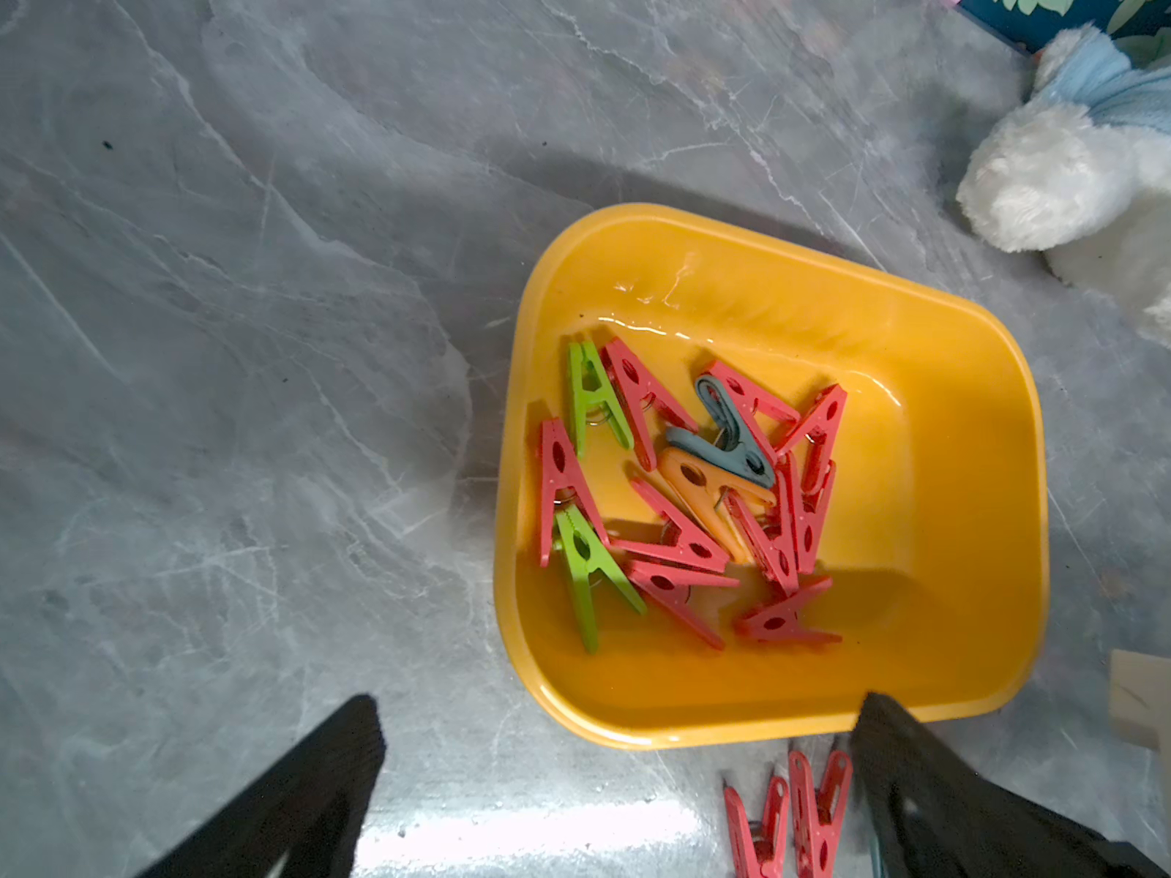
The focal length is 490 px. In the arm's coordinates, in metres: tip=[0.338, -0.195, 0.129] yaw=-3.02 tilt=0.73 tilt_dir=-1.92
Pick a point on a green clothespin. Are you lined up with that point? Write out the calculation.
Green clothespin: at (585, 553)
Spot straight below the gripper: (522, 620)
Gap right in the picture ≈ 0.023 m
Gap up in the picture ≈ 0.025 m
Picture right, in the arm's axes = (cos(yaw), sin(yaw)) = (cos(-3.02), sin(-3.02)) = (-0.993, -0.121)
Picture up, in the arm's axes = (-sin(yaw), cos(yaw)) = (0.121, -0.993)
Move = gap right * picture right + gap up * picture up = 0.023 * (-0.993, -0.121) + 0.025 * (0.121, -0.993) = (-0.020, -0.028) m
New position = tip + move = (0.338, -0.195) + (-0.020, -0.028) = (0.318, -0.223) m
Length of the move = sqrt((-0.020)^2 + (-0.028)^2) = 0.034 m
Lined up (within 0.02 m)? 0.034 >= 0.02, so no
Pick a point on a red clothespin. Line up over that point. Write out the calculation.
Red clothespin: at (634, 379)
Spot straight below the gripper: (522, 620)
Gap right in the picture ≈ 0.044 m
Gap up in the picture ≈ 0.096 m
Picture right, in the arm's axes = (cos(yaw), sin(yaw)) = (cos(-3.02), sin(-3.02)) = (-0.993, -0.121)
Picture up, in the arm's axes = (-sin(yaw), cos(yaw)) = (0.121, -0.993)
Move = gap right * picture right + gap up * picture up = 0.044 * (-0.993, -0.121) + 0.096 * (0.121, -0.993) = (-0.032, -0.101) m
New position = tip + move = (0.338, -0.195) + (-0.032, -0.101) = (0.306, -0.296) m
Length of the move = sqrt((-0.032)^2 + (-0.101)^2) = 0.106 m
Lined up to begin with (within 0.02 m)? 0.106 >= 0.02, so no
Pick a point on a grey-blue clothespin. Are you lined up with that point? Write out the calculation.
Grey-blue clothespin: at (736, 455)
Spot straight below the gripper: (522, 620)
Gap right in the picture ≈ 0.092 m
Gap up in the picture ≈ 0.065 m
Picture right, in the arm's axes = (cos(yaw), sin(yaw)) = (cos(-3.02), sin(-3.02)) = (-0.993, -0.121)
Picture up, in the arm's axes = (-sin(yaw), cos(yaw)) = (0.121, -0.993)
Move = gap right * picture right + gap up * picture up = 0.092 * (-0.993, -0.121) + 0.065 * (0.121, -0.993) = (-0.083, -0.076) m
New position = tip + move = (0.338, -0.195) + (-0.083, -0.076) = (0.255, -0.271) m
Length of the move = sqrt((-0.083)^2 + (-0.076)^2) = 0.113 m
Lined up (within 0.02 m)? 0.113 >= 0.02, so no
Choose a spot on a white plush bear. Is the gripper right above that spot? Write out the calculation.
White plush bear: at (1146, 175)
Spot straight below the gripper: (522, 620)
Gap right in the picture ≈ 0.343 m
Gap up in the picture ≈ 0.226 m
Picture right, in the arm's axes = (cos(yaw), sin(yaw)) = (cos(-3.02), sin(-3.02)) = (-0.993, -0.121)
Picture up, in the arm's axes = (-sin(yaw), cos(yaw)) = (0.121, -0.993)
Move = gap right * picture right + gap up * picture up = 0.343 * (-0.993, -0.121) + 0.226 * (0.121, -0.993) = (-0.313, -0.266) m
New position = tip + move = (0.338, -0.195) + (-0.313, -0.266) = (0.025, -0.461) m
Length of the move = sqrt((-0.313)^2 + (-0.266)^2) = 0.411 m
Lined up (within 0.02 m)? 0.411 >= 0.02, so no
